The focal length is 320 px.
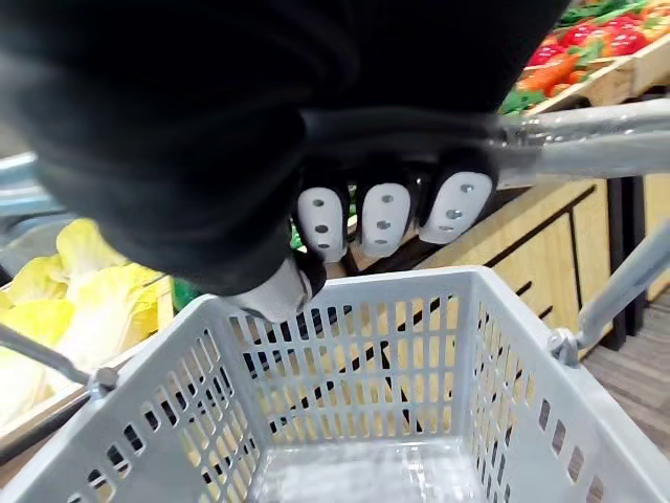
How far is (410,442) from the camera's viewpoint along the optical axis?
13.06 inches

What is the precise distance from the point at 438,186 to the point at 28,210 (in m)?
0.097

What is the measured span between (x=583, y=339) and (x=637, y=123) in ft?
0.326

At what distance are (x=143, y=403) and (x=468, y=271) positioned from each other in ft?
0.845

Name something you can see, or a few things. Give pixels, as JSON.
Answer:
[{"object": "grey basket", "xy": [344, 356]}]

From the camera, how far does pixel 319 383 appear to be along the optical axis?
314mm

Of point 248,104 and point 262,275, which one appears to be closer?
point 248,104

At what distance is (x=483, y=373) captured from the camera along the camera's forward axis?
0.258m

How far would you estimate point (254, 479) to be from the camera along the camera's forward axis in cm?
31.9

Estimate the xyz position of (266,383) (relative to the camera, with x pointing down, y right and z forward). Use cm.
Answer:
(12.0, -6.1, 31.9)

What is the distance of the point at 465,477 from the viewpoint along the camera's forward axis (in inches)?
11.63

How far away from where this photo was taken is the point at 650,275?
0.097 metres

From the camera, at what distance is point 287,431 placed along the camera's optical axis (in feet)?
1.127

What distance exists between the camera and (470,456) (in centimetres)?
30.3

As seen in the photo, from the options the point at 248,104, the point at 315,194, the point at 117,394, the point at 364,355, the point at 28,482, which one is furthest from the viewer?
the point at 364,355

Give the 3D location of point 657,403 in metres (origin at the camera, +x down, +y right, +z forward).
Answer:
(0.398, 0.941, 0.872)

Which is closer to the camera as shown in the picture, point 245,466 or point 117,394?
point 117,394

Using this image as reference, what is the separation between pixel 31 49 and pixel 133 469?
8.86 inches
